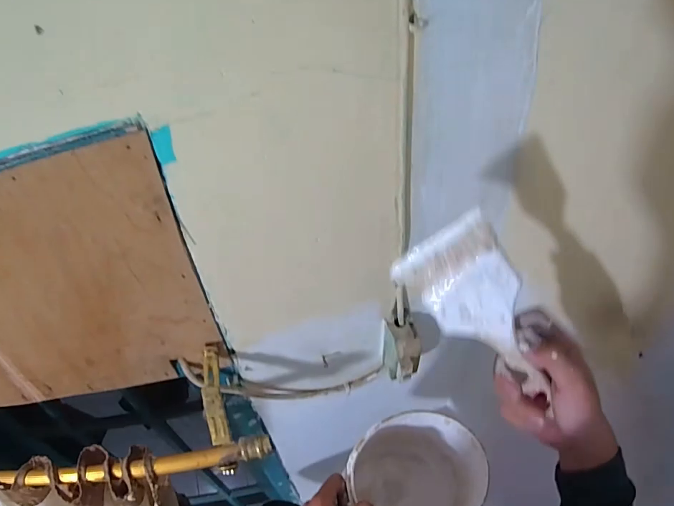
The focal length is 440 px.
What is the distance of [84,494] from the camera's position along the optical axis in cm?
44.6

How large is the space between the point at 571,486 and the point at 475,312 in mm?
211

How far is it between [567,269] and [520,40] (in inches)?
10.74

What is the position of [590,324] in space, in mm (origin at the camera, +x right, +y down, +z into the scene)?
(303, 94, 463)

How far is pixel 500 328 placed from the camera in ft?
1.076

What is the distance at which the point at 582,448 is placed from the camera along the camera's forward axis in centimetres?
31.2

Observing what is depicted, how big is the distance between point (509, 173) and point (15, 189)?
22.40 inches

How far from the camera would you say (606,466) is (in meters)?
0.310

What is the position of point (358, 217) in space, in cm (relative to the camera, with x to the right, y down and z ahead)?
(2.4, -3.9, 49.3)

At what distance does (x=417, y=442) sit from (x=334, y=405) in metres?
0.177

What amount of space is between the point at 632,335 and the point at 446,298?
0.256 meters

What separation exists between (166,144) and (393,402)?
0.665 m

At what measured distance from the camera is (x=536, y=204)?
51.3 centimetres

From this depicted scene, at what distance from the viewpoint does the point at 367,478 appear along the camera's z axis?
25.04 inches

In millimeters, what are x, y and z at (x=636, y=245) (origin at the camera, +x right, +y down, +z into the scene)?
(304, 2, 372)

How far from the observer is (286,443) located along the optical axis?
85.7cm

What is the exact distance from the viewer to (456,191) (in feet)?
1.748

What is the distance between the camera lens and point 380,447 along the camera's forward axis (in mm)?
666
